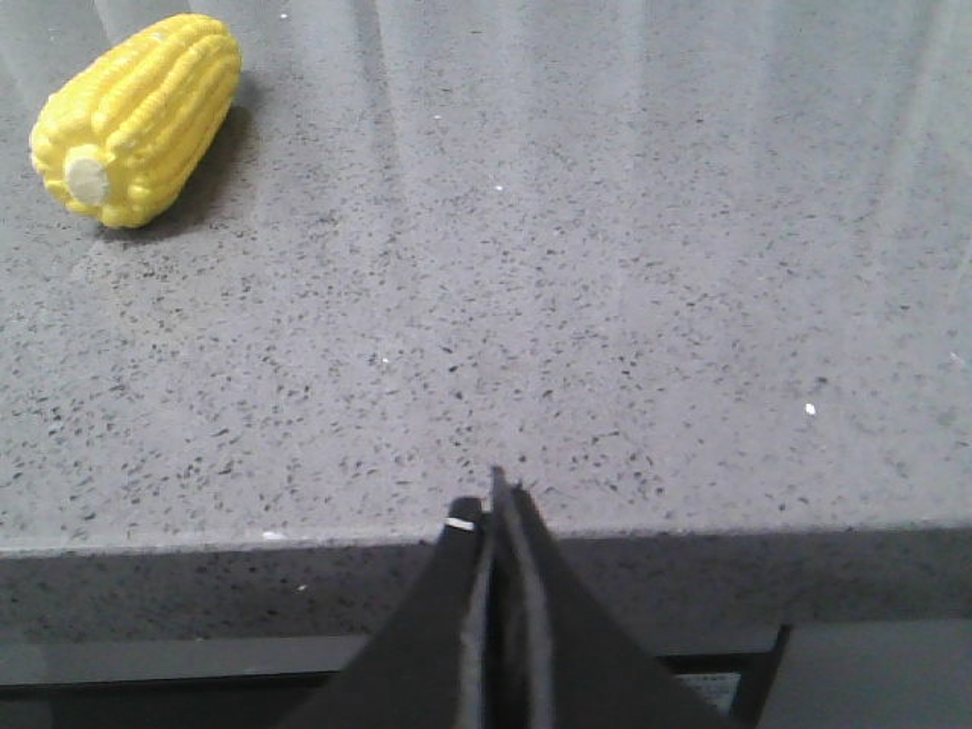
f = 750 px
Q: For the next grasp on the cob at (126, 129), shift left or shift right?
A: left
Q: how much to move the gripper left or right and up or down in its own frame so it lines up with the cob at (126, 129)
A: 0.123 meters left; 0.050 meters up
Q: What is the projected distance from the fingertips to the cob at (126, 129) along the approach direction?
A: 0.164 meters
